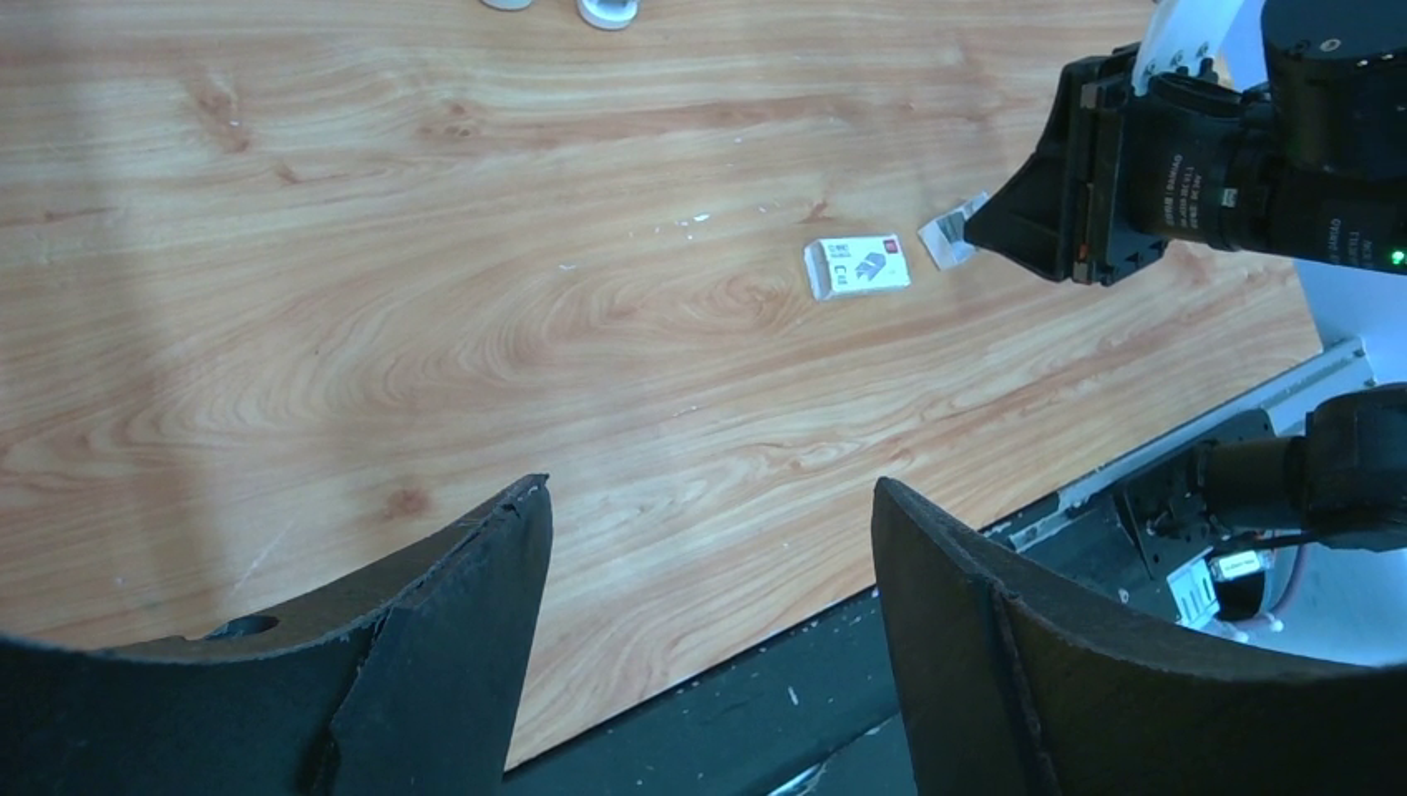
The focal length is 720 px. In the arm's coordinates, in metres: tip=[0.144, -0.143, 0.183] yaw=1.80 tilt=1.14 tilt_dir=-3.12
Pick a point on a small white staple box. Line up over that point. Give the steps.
Small white staple box: at (856, 266)
Going straight down, the gripper lands at: (532, 521)
Gap right in the picture ≈ 0.160 m
Gap up in the picture ≈ 0.141 m
Picture right, in the arm's axes = (cos(yaw), sin(yaw)) = (cos(1.80), sin(1.80)) = (-0.227, 0.974)
Picture up, in the arm's axes = (-sin(yaw), cos(yaw)) = (-0.974, -0.227)
Move = gap right × picture right + gap up × picture up = 0.160 × (-0.227, 0.974) + 0.141 × (-0.974, -0.227) = (-0.174, 0.124) m
Target = tip + move = (0.144, -0.143) + (-0.174, 0.124) = (-0.030, -0.019) m
Distance to move = √((-0.174)² + 0.124²) = 0.214 m
Lined up already (within 0.02 m)? 0.214 ≥ 0.02, so no
